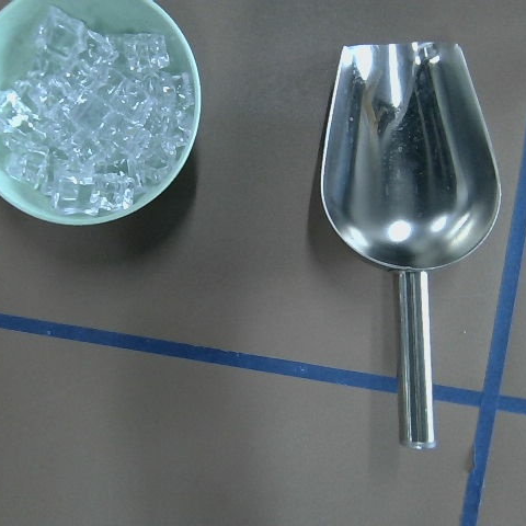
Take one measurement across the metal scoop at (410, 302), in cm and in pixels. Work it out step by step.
True size ≈ 23.9 cm
Edge pixels: (410, 43), (410, 446)
Size in pixels = 446 - 43 = 403 px
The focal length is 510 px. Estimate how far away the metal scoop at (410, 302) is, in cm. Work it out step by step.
Depth = focal length × true size / size in pixels = 510 × 23.9 / 403 = 30.2 cm
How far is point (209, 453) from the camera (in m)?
0.33
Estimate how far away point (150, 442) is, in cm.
33.6
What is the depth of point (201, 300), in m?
0.33
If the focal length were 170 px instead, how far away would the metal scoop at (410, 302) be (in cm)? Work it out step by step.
Depth = focal length × true size / size in pixels = 170 × 23.9 / 403 = 10.1 cm
